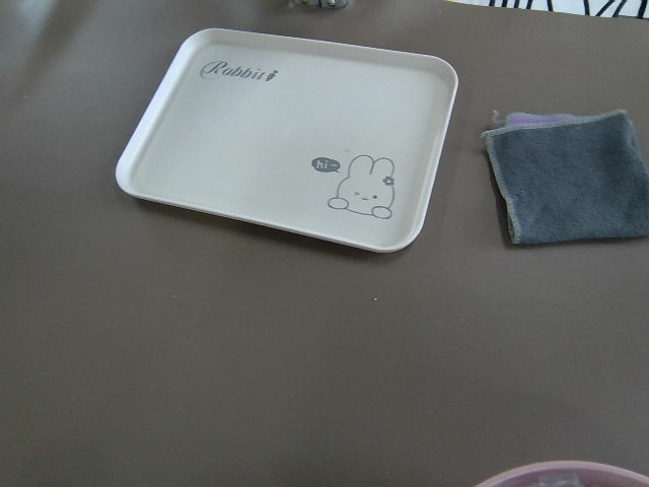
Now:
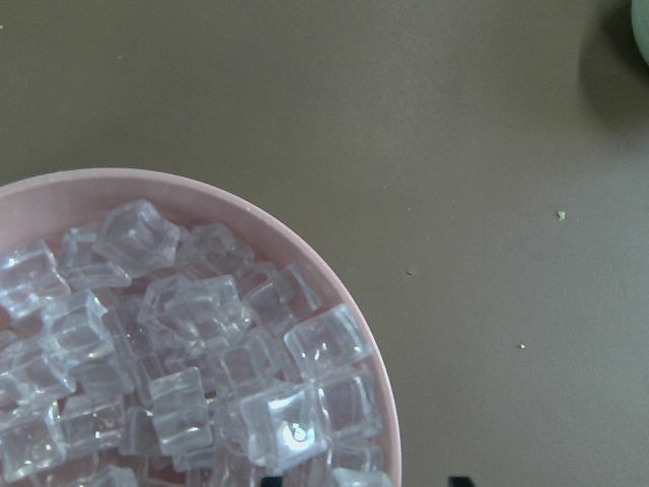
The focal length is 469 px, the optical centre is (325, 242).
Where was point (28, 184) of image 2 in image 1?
[521, 473]
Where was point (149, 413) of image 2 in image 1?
out of view
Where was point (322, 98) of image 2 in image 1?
[626, 349]
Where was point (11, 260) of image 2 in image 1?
out of view
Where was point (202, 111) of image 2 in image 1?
[530, 360]
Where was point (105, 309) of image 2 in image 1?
out of view
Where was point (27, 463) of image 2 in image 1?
out of view
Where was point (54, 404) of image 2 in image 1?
out of view
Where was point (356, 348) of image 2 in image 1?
out of view
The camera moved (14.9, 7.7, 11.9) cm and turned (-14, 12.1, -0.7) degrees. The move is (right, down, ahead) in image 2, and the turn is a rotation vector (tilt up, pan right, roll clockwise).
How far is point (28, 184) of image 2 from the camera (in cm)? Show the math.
In image 1: (521, 473)
Lens distortion: small
Corrected for the turn = (521, 473) rotated by (14, -12.1, 0.7) degrees = (400, 336)
Disparity in x = 400 - 28 = 372 px
Pixels from centre = 400 - 325 = 75 px
Depth = (focal length × move right - pixels from centre × move ahead) / disparity = (469 × 14.9 - 75 × 11.9) / 372 = (6988.1 - 892.5) / 372 = 6095.6 / 372 = 16.4 cm
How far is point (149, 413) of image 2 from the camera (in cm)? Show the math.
In image 1: out of view, so can't triangulate
Depth ≈ 20.3 cm
